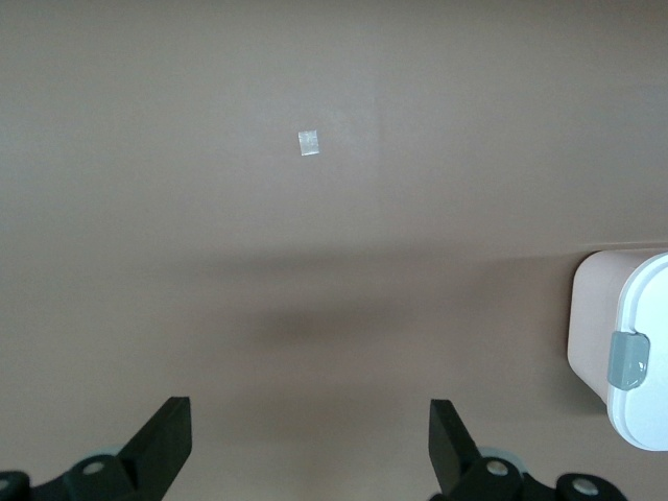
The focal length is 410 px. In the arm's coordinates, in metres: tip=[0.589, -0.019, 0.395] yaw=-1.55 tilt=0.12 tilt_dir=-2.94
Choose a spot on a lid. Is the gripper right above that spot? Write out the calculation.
Lid: pixel (639, 349)
Spot straight below the gripper: (322, 239)
Error right in the picture ≈ 0.347 m
Error up in the picture ≈ -0.104 m
Picture right, in the arm's axes = (cos(yaw), sin(yaw)) = (cos(-1.55), sin(-1.55)) = (0.021, -1.000)
Picture up, in the arm's axes = (-sin(yaw), cos(yaw)) = (1.000, 0.021)
Move = error right × picture right + error up × picture up = 0.347 × (0.021, -1.000) + (-0.104) × (1.000, 0.021) = (-0.097, -0.349) m
New position = tip + move = (0.589, -0.019) + (-0.097, -0.349) = (0.492, -0.368) m
Length of the move = √((-0.097)² + (-0.349)²) = 0.362 m
Lined up (within 0.02 m)? 0.362 ≥ 0.02, so no
